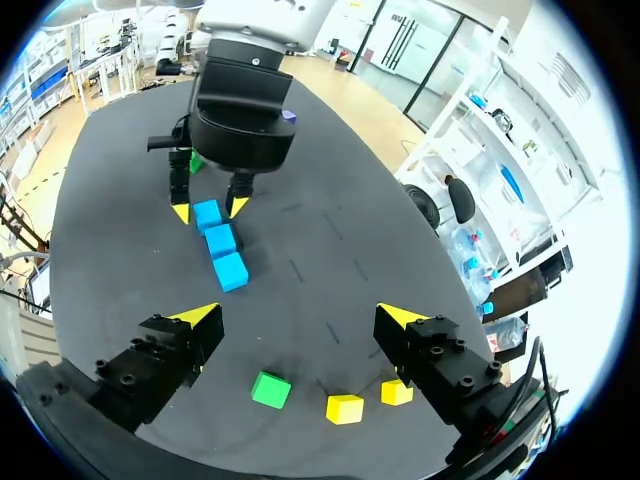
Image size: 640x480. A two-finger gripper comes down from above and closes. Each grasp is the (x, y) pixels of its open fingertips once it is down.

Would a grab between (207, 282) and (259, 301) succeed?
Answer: No

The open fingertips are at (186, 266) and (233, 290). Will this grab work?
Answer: No

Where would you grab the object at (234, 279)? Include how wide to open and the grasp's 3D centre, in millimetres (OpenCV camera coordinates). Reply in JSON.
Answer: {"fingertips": [[210, 282], [252, 268]], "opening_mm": 53, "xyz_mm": [-85, 48, 227]}

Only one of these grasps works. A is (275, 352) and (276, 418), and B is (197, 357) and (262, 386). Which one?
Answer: A

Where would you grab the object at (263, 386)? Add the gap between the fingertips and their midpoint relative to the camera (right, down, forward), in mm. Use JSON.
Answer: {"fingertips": [[245, 378], [291, 394]], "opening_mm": 53, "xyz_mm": [-40, 162, 177]}

